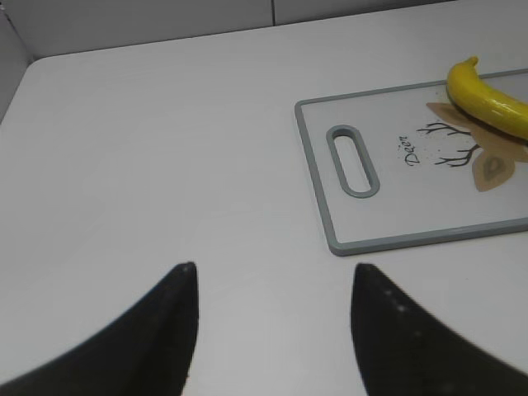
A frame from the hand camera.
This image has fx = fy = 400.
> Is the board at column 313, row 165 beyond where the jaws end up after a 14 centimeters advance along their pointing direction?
Yes
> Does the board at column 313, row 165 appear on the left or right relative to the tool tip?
right
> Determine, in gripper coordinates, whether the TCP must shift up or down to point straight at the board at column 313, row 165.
Down
